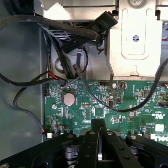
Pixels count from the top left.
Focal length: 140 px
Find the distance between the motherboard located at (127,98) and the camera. 21.7 cm
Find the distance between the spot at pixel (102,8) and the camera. 12.9 cm
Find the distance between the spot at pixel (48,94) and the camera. 22.4 cm
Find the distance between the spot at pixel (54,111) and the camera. 22.7 cm
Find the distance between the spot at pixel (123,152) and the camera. 8.0 cm
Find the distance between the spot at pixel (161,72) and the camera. 19.1 cm
